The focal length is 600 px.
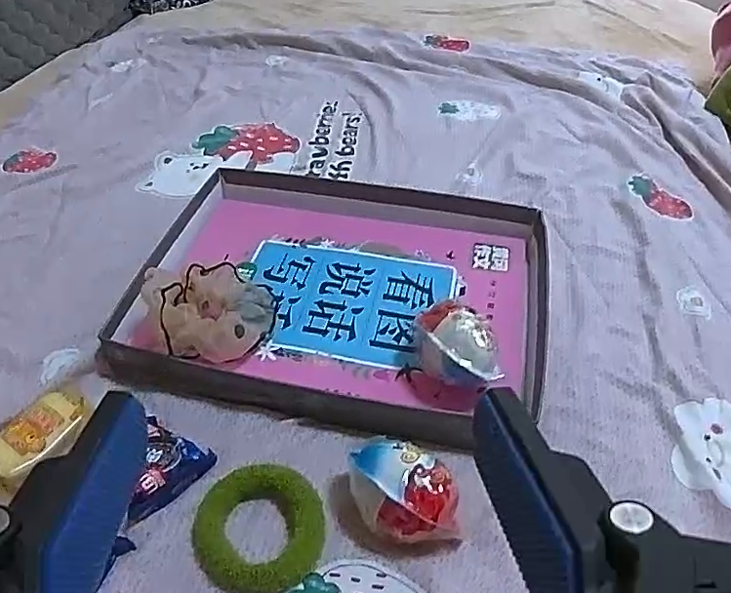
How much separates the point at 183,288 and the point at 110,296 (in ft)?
0.322

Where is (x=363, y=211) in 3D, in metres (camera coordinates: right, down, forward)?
(-0.001, -0.076, 0.535)

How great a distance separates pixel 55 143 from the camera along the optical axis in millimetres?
641

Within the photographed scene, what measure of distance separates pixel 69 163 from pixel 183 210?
8.72 inches

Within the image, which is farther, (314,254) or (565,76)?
(565,76)

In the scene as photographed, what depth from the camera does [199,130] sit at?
0.658m

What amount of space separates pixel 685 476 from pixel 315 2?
3.698 ft

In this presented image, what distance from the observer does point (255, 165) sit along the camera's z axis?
1.995ft

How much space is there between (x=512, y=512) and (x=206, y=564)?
245 millimetres

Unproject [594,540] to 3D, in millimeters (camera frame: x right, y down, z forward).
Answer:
(35, 37, 81)

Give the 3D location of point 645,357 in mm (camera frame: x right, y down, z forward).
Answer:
(212, 49, 417)

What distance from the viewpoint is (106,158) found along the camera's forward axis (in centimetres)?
61.4

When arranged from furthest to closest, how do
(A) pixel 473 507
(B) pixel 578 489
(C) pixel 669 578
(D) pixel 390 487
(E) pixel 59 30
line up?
(E) pixel 59 30 > (A) pixel 473 507 > (D) pixel 390 487 > (B) pixel 578 489 > (C) pixel 669 578

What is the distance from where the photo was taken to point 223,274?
0.434m

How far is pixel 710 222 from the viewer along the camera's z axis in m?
0.538

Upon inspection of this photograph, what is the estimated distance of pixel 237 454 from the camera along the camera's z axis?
358mm

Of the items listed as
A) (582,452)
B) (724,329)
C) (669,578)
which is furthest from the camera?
(724,329)

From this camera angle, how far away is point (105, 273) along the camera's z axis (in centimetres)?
48.0

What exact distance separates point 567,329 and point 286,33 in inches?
26.76

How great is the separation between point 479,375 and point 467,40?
75.6cm

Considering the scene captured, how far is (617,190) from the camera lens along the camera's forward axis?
22.47 inches

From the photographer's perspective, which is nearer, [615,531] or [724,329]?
[615,531]

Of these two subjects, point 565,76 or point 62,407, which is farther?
point 565,76
